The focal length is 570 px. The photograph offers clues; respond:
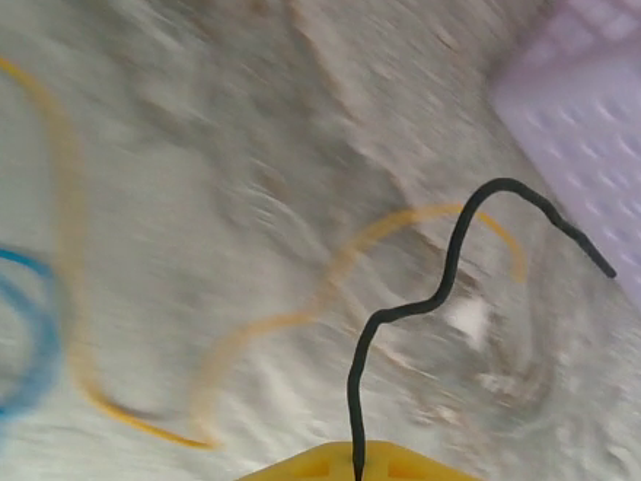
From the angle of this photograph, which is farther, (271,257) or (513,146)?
(513,146)

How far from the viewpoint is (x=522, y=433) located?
0.231 m

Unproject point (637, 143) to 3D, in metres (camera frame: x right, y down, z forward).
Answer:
(0.095, -0.029, 0.167)

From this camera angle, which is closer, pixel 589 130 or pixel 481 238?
pixel 589 130

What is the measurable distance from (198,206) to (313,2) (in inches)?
2.90

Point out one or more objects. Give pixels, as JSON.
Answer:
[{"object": "black cable", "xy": [450, 276]}, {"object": "yellow cable", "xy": [270, 325]}]

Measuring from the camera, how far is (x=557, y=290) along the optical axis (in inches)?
9.25

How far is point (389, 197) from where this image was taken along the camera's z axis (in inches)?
7.75

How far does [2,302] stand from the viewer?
0.148 meters

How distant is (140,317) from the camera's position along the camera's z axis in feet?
0.535

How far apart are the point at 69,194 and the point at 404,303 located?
112mm

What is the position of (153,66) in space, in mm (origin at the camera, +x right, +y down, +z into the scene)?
(-46, -48, 162)

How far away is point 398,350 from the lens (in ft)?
0.662

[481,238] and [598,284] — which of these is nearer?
[481,238]

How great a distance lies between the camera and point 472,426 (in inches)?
8.61

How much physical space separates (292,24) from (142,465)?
0.139 meters

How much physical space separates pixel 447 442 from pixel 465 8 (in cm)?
16.1

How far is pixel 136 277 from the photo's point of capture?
0.162 meters
